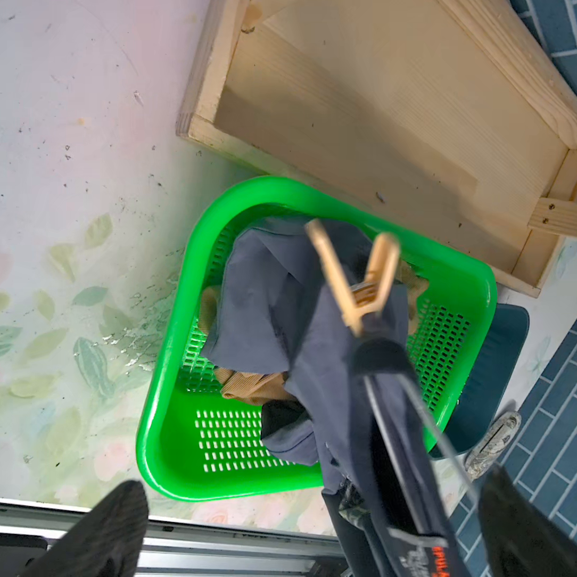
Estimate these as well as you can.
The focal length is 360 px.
Q: Sideways, where's the green basket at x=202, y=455 compared to the fingertips (m)?
A: 0.100 metres left to line up with the green basket.
Q: How far back from the lens is the green basket (m)?
A: It's roughly 0.335 metres from the lens.
